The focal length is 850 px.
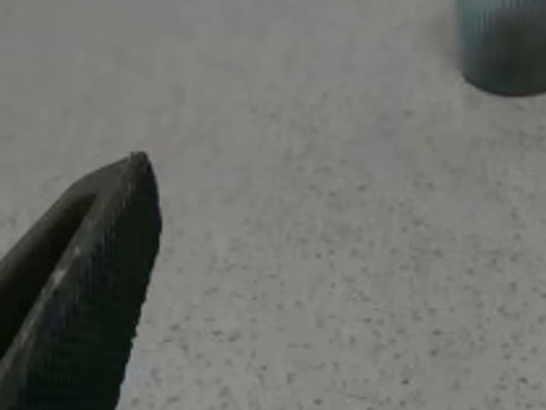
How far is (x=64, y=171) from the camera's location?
20.59 inches

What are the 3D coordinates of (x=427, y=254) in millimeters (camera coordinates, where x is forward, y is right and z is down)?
(414, 78, 25)

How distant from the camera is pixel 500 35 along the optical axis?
489mm

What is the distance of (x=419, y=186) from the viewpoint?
0.46 meters

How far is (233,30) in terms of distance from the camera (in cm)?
63.7

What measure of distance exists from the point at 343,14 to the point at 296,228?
0.801 feet

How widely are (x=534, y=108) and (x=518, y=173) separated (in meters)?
0.07

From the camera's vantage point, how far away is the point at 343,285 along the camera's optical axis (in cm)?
40.6

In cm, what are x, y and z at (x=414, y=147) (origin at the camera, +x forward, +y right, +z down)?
(48.5, 8.3, -3.3)

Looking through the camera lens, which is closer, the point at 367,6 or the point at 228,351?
the point at 228,351

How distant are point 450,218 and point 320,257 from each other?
71 millimetres

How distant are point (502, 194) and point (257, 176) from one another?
139 mm

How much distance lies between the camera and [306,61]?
58.5 cm

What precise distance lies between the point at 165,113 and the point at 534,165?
0.783 ft

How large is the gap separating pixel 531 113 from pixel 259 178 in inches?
6.59

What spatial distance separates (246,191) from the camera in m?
0.48

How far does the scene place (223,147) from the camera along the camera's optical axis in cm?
51.5

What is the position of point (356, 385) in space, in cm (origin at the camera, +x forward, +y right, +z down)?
(35.8, 3.7, 7.7)

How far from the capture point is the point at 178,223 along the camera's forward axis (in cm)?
46.6
